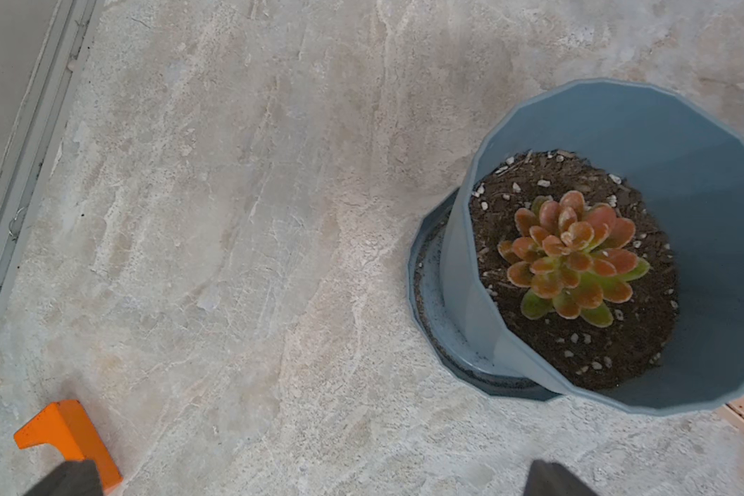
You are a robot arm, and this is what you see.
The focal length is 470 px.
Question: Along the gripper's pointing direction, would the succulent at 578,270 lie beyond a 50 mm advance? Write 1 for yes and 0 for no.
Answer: 1

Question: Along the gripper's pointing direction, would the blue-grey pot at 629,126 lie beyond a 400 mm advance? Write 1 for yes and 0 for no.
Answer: 0

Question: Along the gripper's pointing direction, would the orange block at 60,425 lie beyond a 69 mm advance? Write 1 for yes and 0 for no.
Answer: 1

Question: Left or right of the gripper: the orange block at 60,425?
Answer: left

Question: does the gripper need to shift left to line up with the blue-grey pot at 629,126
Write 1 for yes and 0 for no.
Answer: 0

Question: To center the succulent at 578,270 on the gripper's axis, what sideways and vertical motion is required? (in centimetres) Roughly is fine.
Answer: 13 cm to the right, then 4 cm down

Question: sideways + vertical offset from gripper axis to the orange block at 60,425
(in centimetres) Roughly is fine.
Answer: 15 cm to the left, then 14 cm down

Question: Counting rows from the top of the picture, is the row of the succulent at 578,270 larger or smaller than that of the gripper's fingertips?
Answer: smaller

